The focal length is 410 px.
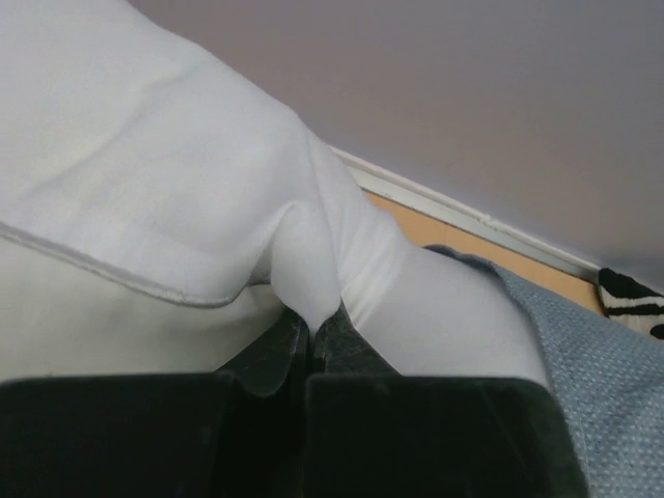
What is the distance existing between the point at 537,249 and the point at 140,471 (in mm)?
602

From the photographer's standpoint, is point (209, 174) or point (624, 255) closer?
point (209, 174)

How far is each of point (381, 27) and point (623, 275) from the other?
1.634ft

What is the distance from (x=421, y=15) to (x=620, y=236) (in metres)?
0.395

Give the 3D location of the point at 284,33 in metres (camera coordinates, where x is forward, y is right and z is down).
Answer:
(0.324, -0.040, -0.178)

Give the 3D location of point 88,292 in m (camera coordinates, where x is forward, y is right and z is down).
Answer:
(0.143, -0.088, 0.013)

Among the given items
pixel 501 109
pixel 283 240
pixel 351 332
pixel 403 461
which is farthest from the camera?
pixel 501 109

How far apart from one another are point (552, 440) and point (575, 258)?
0.631 m

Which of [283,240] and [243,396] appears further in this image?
[283,240]

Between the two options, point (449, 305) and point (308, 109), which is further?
point (308, 109)

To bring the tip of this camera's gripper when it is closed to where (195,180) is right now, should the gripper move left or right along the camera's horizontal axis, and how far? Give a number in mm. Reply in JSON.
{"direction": "left", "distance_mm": 46}

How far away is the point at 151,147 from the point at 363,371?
12.2 cm

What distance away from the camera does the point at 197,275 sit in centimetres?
14.7

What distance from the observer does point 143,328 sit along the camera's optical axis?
0.147 metres

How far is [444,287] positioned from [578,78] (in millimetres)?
234

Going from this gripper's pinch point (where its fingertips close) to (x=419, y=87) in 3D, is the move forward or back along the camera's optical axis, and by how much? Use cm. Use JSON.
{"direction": "forward", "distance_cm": 19.4}

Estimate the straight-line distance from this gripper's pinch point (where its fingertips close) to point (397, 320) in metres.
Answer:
0.031

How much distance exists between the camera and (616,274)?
0.566 metres

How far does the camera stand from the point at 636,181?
0.390 metres

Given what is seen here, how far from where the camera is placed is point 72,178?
146 millimetres

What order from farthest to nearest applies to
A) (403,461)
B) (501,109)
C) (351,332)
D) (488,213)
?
1. (488,213)
2. (501,109)
3. (351,332)
4. (403,461)

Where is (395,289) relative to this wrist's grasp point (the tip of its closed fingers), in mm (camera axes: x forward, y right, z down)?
(13, 30, -2)

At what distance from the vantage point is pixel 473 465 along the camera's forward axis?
0.098 feet

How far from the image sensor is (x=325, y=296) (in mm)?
128

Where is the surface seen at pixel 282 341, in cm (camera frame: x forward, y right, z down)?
(9.6, -1.2, 2.0)

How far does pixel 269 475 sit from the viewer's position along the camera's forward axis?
0.200ft

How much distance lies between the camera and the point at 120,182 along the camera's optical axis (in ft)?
0.488
